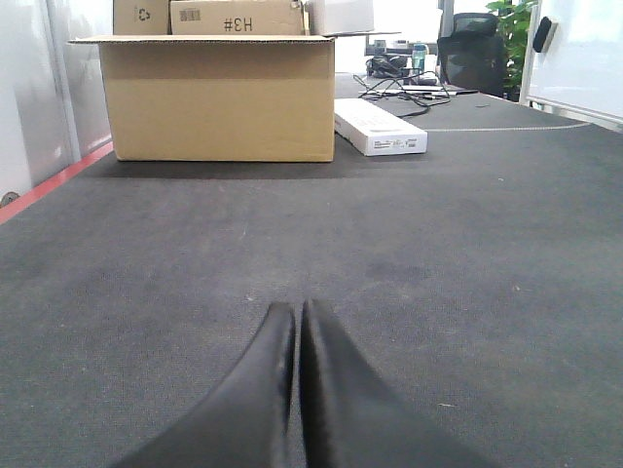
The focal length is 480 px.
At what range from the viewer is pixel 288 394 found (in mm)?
92

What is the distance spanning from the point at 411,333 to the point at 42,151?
32.32 inches

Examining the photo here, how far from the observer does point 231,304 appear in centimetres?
47.8

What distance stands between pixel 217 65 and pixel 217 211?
1.086ft

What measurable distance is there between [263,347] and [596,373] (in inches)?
15.21

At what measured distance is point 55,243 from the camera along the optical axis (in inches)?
24.52

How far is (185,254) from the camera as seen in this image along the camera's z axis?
0.585 m

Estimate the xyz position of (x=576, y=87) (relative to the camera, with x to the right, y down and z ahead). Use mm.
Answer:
(847, -383, 1483)

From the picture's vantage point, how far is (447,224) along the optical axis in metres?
0.673

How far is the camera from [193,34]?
0.933m

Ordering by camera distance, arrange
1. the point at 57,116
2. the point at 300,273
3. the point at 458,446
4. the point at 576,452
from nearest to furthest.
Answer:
the point at 458,446 → the point at 576,452 → the point at 300,273 → the point at 57,116

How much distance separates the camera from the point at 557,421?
1.091ft

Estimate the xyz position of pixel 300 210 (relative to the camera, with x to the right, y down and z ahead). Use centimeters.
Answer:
(0.0, -0.3, 73.5)

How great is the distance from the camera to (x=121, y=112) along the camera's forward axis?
3.153ft

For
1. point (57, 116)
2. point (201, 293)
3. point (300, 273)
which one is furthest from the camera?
point (57, 116)

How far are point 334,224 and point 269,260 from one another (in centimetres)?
14.3

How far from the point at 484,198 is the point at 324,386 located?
75.9 cm

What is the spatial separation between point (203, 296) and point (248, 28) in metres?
0.620

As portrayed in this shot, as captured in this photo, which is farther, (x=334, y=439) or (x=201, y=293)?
(x=201, y=293)

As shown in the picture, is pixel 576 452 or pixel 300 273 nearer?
pixel 576 452

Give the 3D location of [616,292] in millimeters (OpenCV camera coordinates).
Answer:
(324, 81, 495)

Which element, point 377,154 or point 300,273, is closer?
point 300,273

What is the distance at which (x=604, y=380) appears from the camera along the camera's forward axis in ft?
1.217
